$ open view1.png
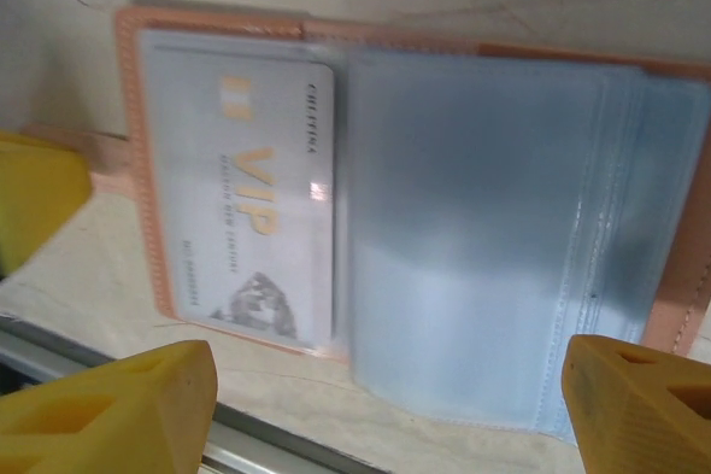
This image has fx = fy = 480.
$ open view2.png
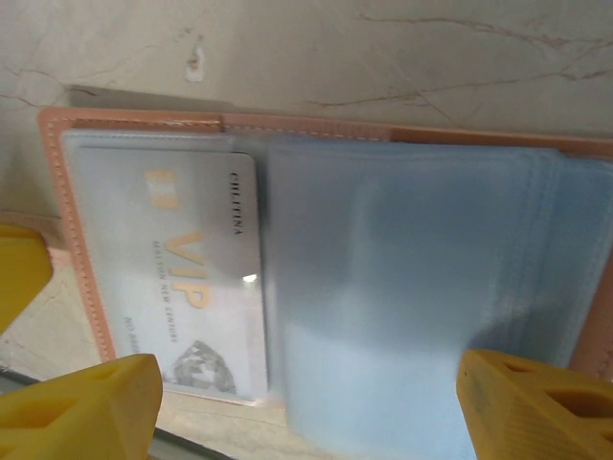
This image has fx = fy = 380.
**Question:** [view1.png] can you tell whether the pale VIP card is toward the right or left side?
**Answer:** left

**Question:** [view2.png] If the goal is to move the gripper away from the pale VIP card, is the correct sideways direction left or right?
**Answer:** right

